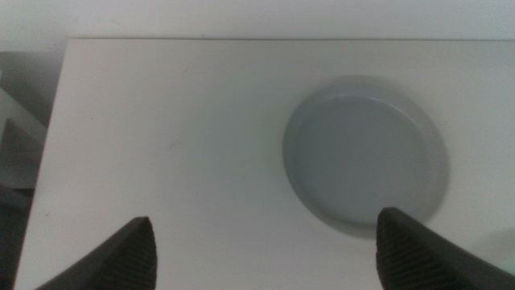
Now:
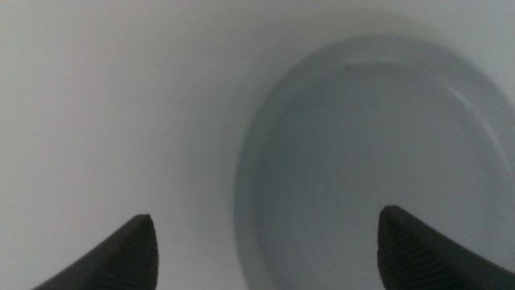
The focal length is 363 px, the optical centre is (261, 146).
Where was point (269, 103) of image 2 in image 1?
[303, 123]
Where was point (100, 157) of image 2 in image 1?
[229, 146]
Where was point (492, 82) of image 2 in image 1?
[427, 109]
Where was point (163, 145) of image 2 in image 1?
[255, 141]
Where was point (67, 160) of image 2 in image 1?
[216, 148]
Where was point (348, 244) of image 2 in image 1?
[346, 186]
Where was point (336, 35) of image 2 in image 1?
[335, 92]
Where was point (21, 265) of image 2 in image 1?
[198, 188]
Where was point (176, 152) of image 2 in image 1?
[261, 144]
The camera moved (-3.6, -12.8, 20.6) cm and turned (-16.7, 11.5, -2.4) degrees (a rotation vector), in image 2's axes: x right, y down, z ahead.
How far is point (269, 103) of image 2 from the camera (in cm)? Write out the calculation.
In image 1: (303, 123)
Lens distortion: small
With the camera's turn undone = (303, 123) rotated by (16.7, -11.5, 2.4) degrees = (233, 12)
Shift in y = 12 − 103 = -91 px
Pixels from centre = 12 − 146 = -134 px
Depth = (focal length × move down − pixels from centre × move ahead) / shift = (363 × (-12.8) − (-134) × 20.6) / (-91) = (-4646.4 − (-2760.4)) / (-91) = -1886 / (-91) = 20.7 cm
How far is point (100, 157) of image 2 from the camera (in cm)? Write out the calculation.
In image 1: (229, 146)
Lens distortion: small
With the camera's turn undone = (229, 146) rotated by (16.7, -11.5, 2.4) degrees = (152, 31)
Shift in y = 31 − 157 = -126 px
Pixels from centre = 31 − 146 = -115 px
Depth = (focal length × move down − pixels from centre × move ahead) / shift = (363 × (-12.8) − (-115) × 20.6) / (-126) = (-4646.4 − (-2369)) / (-126) = -2277.4 / (-126) = 18.1 cm
